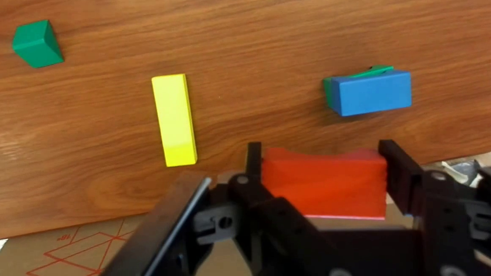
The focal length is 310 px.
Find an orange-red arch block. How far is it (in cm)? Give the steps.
Pixel: (325, 185)
Opposite edges: (323, 217), (324, 155)
Size in the image = sqrt((324 - 323)^2 + (217 - 155)^2) = 62 px
True size: about 3.2 cm
Depth = focal length * true size / size in the image = 310 * 3.2 / 62 = 16.0 cm
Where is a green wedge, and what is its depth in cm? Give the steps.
Pixel: (37, 45)
Opposite edges: (30, 23), (41, 67)
Size in the image = sqrt((41 - 30)^2 + (67 - 23)^2) = 45 px
True size: about 4.0 cm
Depth = focal length * true size / size in the image = 310 * 4.0 / 45 = 27.6 cm
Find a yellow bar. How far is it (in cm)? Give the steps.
Pixel: (174, 119)
Opposite edges: (168, 75), (182, 166)
Size in the image = sqrt((182 - 168)^2 + (166 - 75)^2) = 92 px
True size: about 9.2 cm
Depth = focal length * true size / size in the image = 310 * 9.2 / 92 = 31.0 cm
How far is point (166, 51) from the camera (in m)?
0.304
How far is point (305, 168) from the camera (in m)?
0.155
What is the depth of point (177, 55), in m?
0.306
